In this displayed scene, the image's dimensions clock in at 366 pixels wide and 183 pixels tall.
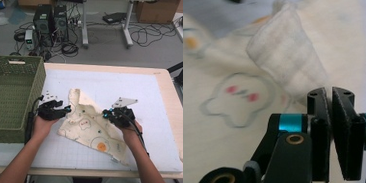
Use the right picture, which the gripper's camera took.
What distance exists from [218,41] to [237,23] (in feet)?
0.111

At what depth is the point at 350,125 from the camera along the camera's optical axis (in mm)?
71

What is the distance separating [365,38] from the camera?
20.7 centimetres

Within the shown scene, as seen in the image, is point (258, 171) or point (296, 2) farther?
point (296, 2)

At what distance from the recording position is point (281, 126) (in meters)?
0.081

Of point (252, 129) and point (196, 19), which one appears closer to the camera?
point (252, 129)

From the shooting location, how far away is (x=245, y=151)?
152 millimetres

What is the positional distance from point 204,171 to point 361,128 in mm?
117

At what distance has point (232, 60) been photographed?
20.5 centimetres

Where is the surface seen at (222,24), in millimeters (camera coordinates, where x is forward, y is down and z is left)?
(245, -74, 55)

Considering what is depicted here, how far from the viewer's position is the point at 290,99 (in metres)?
0.174

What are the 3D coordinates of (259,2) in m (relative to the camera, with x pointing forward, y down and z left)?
(0.264, -0.109, 0.017)

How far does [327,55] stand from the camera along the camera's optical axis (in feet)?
0.649

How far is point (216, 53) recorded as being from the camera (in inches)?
8.46

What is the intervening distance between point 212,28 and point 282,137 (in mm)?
203

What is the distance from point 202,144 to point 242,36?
0.118 metres

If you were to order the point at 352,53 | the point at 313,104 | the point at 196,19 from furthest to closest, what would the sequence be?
the point at 196,19
the point at 352,53
the point at 313,104

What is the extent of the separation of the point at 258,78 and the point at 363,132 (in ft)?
0.432

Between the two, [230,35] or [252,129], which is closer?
[252,129]

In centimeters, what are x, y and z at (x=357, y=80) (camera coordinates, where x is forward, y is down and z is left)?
(17.7, -1.0, -7.4)

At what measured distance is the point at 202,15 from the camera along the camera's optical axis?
258 millimetres

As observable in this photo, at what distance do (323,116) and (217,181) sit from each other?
4.1 cm

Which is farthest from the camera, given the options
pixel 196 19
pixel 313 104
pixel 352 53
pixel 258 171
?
pixel 196 19
